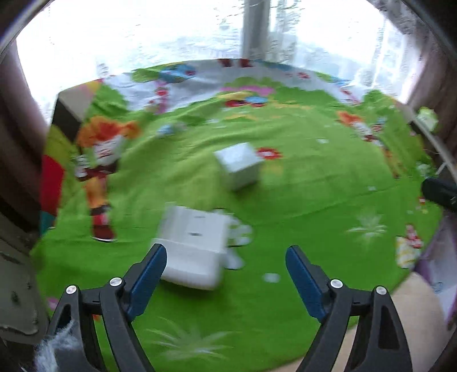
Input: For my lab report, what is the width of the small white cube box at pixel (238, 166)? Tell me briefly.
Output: Probably around 4.8cm.
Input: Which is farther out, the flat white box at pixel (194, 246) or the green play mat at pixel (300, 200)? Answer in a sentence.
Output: The green play mat, it's more distant.
